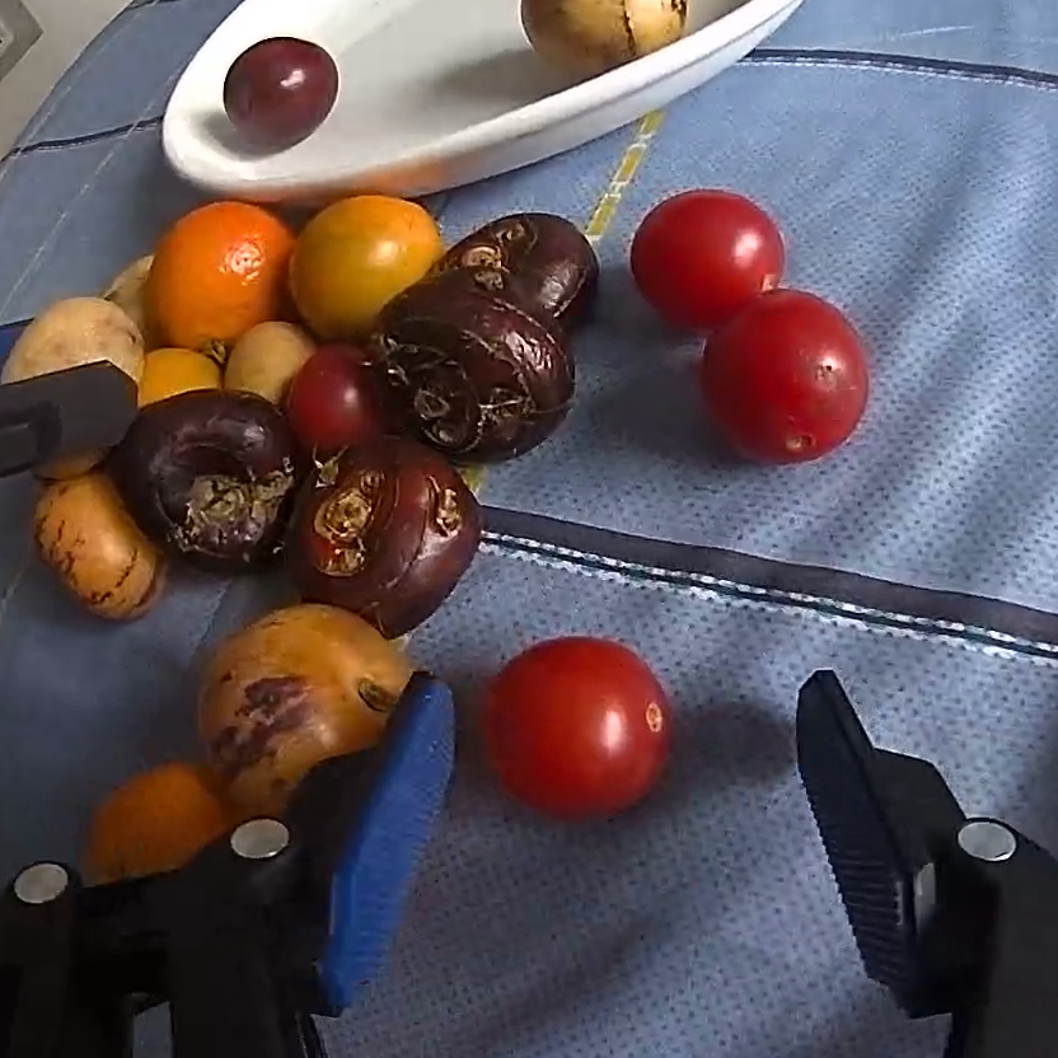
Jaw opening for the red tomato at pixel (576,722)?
2.9 centimetres.

